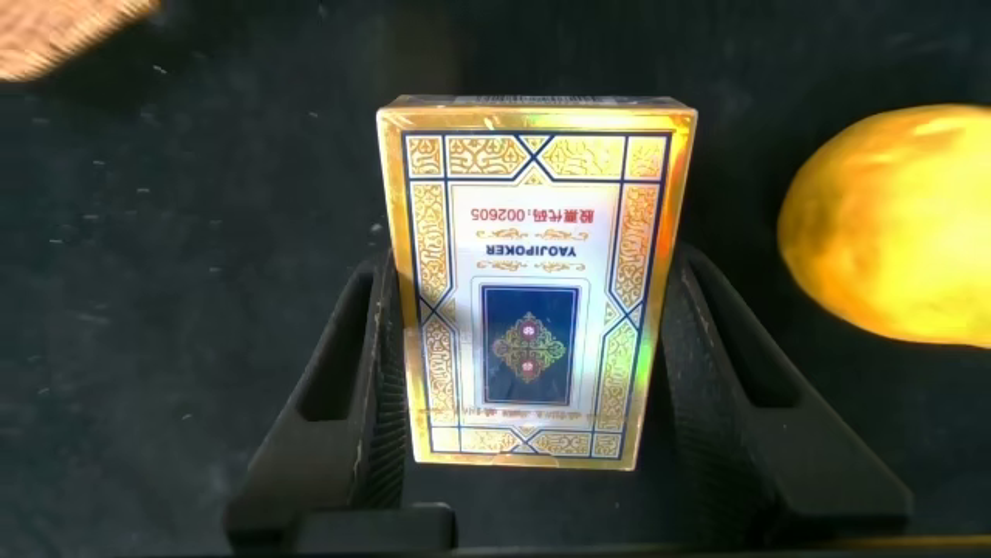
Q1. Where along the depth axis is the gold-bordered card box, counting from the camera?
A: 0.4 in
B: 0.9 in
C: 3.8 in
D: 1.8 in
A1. C

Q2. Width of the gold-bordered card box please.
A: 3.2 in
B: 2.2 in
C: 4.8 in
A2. B

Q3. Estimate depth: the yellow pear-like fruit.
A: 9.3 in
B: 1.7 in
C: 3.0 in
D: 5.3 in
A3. D

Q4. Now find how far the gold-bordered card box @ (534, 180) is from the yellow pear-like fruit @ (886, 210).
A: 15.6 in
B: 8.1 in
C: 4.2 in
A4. C

